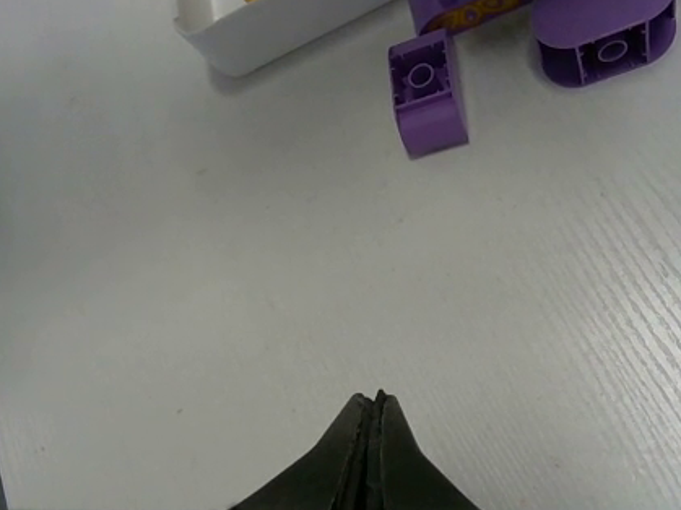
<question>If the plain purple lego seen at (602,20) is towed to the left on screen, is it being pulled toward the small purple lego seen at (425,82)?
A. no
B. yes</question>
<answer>B</answer>
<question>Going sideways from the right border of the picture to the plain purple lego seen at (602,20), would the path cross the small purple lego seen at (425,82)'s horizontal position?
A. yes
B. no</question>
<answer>B</answer>
